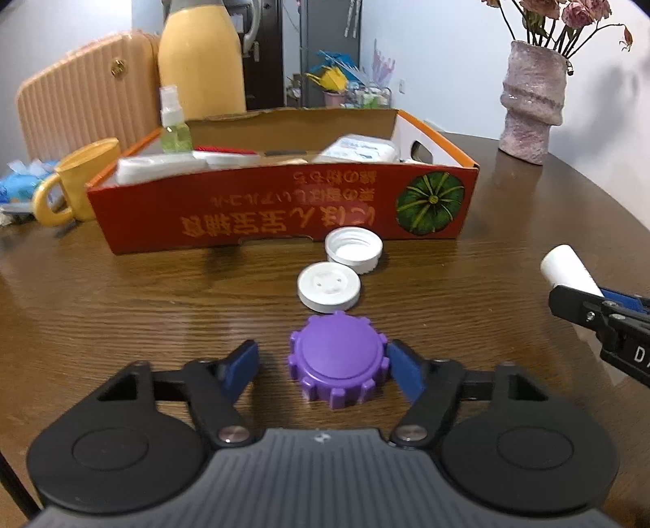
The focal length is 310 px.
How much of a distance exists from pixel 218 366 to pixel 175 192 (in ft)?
0.50

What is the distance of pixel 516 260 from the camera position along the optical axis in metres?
0.23

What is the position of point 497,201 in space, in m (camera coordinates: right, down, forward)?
(0.212, -0.084, 0.321)

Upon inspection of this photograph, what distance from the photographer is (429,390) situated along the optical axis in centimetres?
7.8

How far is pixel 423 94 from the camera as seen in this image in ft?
4.29

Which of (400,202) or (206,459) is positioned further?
(400,202)

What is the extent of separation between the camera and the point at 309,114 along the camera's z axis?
37.3cm

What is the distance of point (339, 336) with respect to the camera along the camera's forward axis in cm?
15.4

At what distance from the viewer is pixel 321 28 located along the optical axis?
7.042 ft

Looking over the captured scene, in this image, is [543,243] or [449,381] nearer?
[449,381]

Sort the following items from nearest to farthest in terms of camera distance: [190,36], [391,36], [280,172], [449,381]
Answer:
[449,381]
[280,172]
[190,36]
[391,36]

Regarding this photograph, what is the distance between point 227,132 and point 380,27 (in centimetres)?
215.2

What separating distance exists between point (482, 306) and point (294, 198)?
15.5 centimetres

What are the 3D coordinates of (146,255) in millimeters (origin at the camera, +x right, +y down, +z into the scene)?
(-155, -13, 233)

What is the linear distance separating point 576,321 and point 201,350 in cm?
21.9

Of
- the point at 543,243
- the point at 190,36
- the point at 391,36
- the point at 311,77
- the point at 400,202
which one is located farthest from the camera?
the point at 311,77

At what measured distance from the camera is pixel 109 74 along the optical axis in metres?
0.30

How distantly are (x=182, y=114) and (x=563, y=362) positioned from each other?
0.38 m

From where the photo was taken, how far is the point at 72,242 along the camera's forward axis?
25.7cm

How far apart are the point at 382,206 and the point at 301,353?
13.1 cm

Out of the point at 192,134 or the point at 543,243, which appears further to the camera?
the point at 192,134

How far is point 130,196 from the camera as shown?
0.645 feet

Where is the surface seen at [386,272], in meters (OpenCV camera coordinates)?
(0.046, 0.001, 0.220)
